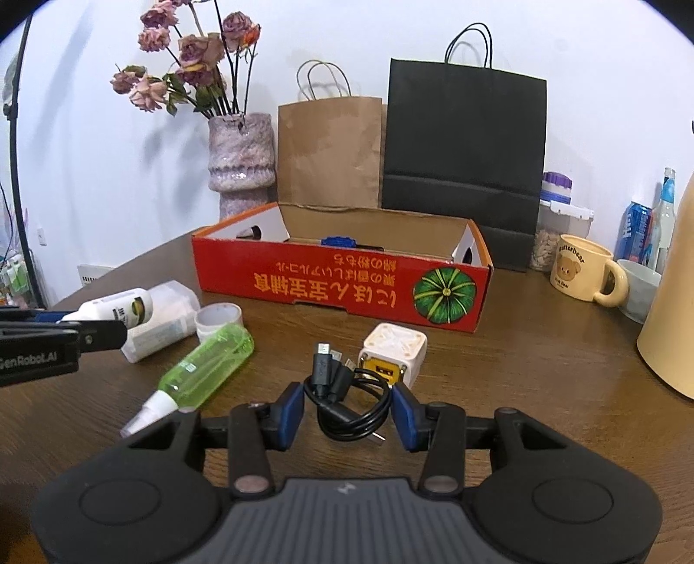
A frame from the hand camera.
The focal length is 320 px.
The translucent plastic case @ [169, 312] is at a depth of 0.26 meters.
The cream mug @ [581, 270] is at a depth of 0.37 meters.
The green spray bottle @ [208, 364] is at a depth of 0.21 meters.
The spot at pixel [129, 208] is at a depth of 0.77 meters.
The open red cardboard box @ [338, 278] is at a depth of 0.31 meters.
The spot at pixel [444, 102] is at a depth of 0.40 meters.
